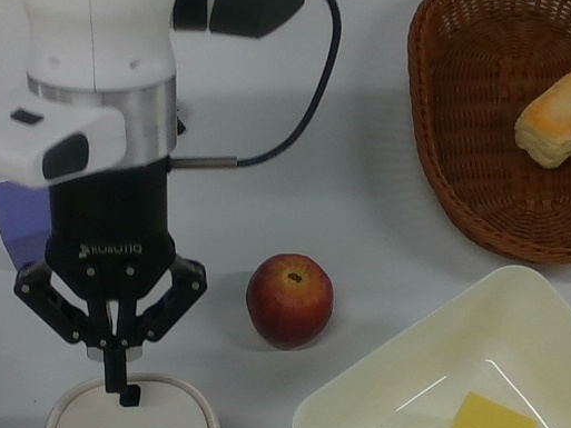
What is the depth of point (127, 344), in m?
0.68
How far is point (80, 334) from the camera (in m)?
0.67
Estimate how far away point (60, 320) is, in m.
0.66
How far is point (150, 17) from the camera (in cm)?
54.7
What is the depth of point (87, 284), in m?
0.64
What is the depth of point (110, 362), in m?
0.69
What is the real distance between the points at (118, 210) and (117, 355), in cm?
12.4
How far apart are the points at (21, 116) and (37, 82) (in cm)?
2.2
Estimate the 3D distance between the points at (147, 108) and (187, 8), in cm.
9.3
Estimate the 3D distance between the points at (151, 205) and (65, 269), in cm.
7.8
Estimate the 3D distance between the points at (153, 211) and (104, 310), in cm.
8.3
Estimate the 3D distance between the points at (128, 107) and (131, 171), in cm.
6.1
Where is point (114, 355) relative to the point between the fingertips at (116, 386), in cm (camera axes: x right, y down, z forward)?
0.1, -2.3, -1.5
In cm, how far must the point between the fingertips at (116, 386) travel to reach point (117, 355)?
3.5
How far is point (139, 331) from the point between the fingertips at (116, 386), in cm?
5.3
